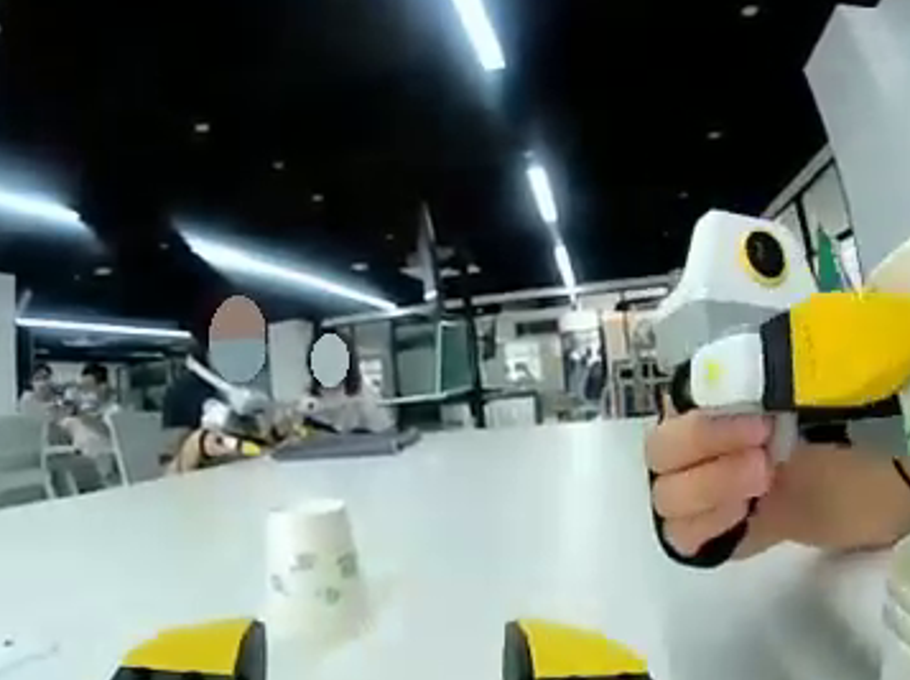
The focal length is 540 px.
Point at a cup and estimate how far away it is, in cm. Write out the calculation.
Position in the image: (314, 576)
Opposite edges: (268, 571), (360, 571)
Span in pixels = 360 − 268 = 92 px
Physical span ≈ 6.0 cm
Distance = focal length × physical span / span in pixels = 540 × 6.0 / 92 = 35.2 cm
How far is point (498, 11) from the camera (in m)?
2.176
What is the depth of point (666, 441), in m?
0.192
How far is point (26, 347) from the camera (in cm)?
430.1
